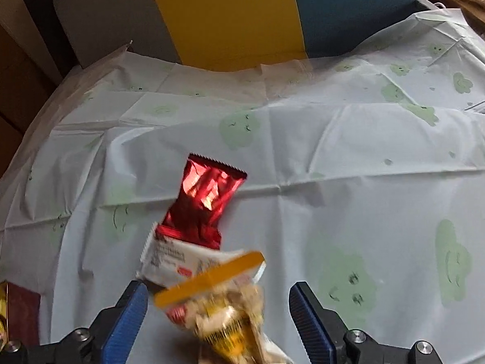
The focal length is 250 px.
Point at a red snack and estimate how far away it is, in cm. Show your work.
Pixel: (210, 184)
Endpoints: (186, 241), (217, 161)
Size in the image = sqrt((217 - 186)^2 + (241 - 161)^2) = 86 px
True size ≈ 7.3 cm
Depth = focal length * true size / size in the image = 250 * 7.3 / 86 = 21.2 cm
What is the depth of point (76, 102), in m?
0.433
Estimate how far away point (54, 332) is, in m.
0.215
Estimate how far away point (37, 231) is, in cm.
30.2
